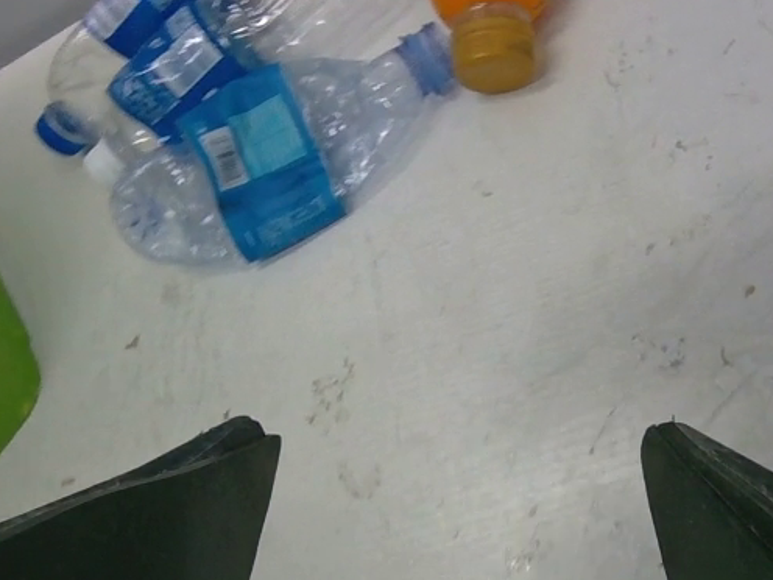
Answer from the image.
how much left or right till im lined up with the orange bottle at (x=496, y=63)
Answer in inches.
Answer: 0.6 inches to the right
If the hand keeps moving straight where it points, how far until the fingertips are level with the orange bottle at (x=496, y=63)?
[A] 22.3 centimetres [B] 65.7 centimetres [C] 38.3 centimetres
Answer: A
